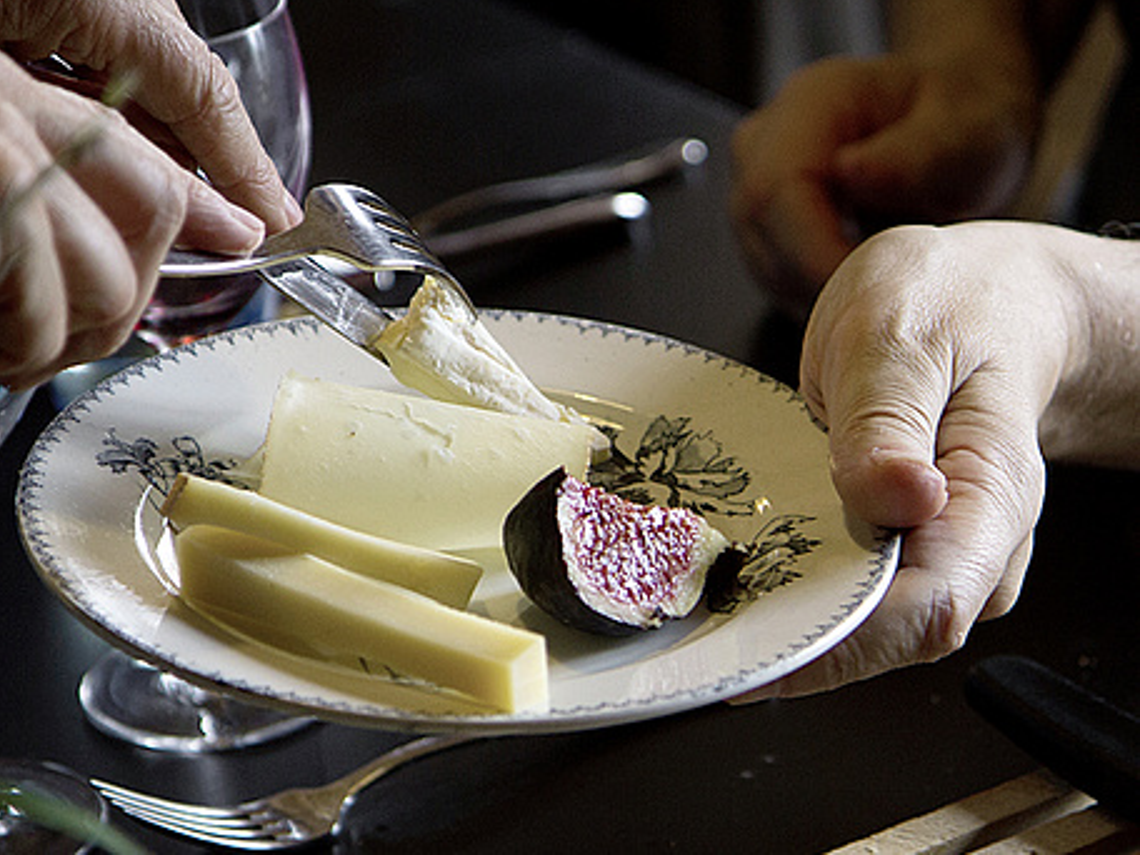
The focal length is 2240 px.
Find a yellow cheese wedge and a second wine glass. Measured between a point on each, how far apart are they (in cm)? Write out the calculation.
Yellow cheese wedge: pixel (358, 618), depth ≈ 48.1 cm
Second wine glass: pixel (216, 306), depth ≈ 63.9 cm
Difference across the image ≈ 8.6 cm
Depth difference = 63.9 - 48.1 = 15.8 cm
Straight-line distance = sqrt(difference across the image^2 + depth difference^2) = sqrt(8.6^2 + 15.8^2) = 18.0 cm
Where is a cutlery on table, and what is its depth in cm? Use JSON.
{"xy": [273, 811], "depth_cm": 53.9}
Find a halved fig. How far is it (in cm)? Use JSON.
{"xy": [608, 556], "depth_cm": 49.4}
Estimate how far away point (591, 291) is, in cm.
78.9
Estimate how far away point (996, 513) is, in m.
0.55
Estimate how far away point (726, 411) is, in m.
0.57
